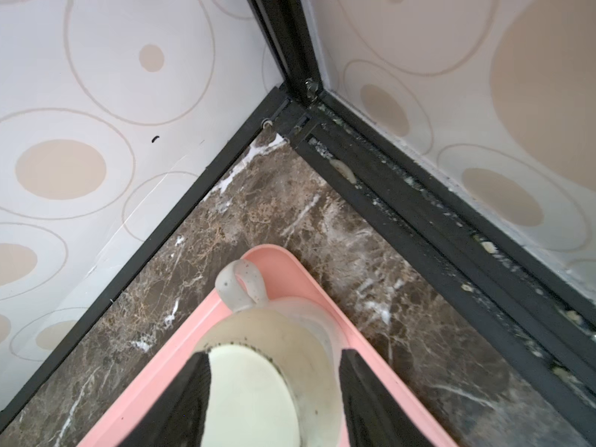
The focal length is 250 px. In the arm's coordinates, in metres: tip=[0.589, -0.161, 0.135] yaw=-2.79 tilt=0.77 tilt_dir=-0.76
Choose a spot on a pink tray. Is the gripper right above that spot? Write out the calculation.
Pink tray: at (279, 266)
Where the gripper would land: (295, 345)
Gap right in the picture ~ -0.039 m
Gap up in the picture ~ 0.039 m
Picture right, in the arm's axes = (cos(yaw), sin(yaw)) = (cos(-2.79), sin(-2.79)) = (-0.939, -0.344)
Picture up, in the arm's axes = (-sin(yaw), cos(yaw)) = (0.344, -0.939)
Move = gap right * picture right + gap up * picture up = -0.039 * (-0.939, -0.344) + 0.039 * (0.344, -0.939) = (0.050, -0.023) m
Goal = tip + move = (0.589, -0.161) + (0.050, -0.023) = (0.639, -0.184) m
Distance to move = sqrt(0.050**2 + (-0.023)**2) = 0.055 m
Lined up (within 0.02 m)? 0.055 >= 0.02, so no
